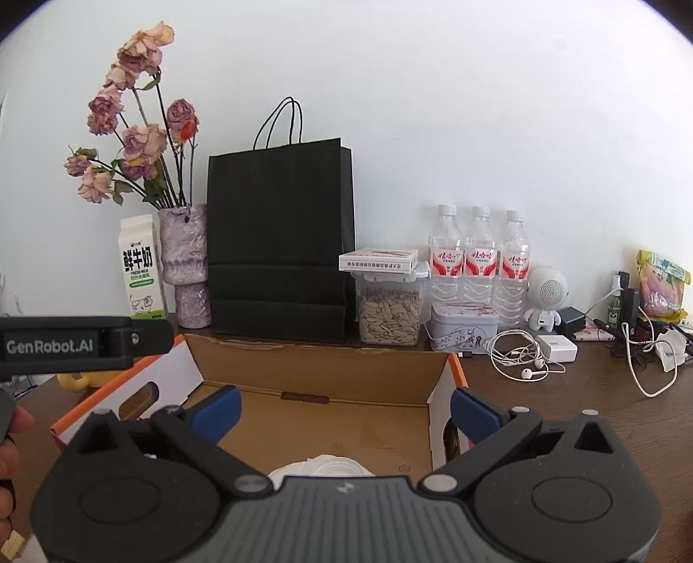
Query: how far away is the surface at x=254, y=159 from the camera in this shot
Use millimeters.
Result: 480 mm.
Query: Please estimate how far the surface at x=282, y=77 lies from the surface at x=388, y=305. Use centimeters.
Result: They're about 50.3 cm apart.
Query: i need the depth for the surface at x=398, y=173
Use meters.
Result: Roughly 0.542 m.
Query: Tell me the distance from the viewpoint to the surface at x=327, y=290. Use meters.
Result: Maybe 0.511 m.
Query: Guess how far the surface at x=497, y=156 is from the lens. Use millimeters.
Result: Roughly 496 mm from the viewpoint.
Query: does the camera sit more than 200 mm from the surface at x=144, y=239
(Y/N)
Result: Y
